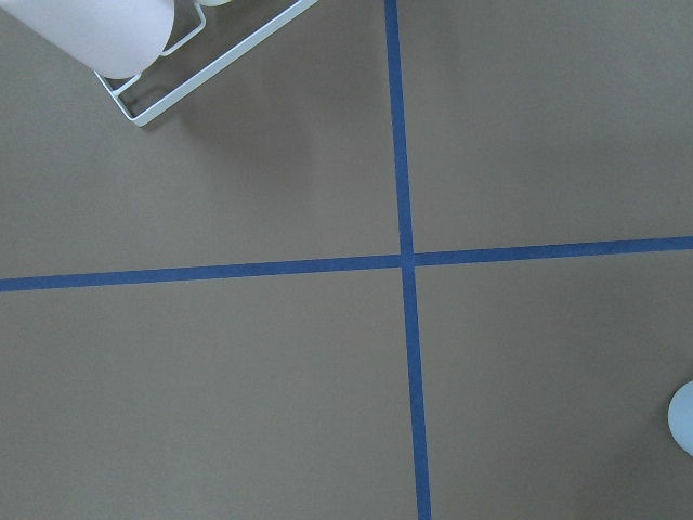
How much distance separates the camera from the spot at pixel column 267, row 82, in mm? Approx. 399 millimeters.
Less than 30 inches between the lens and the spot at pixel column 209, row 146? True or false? True.
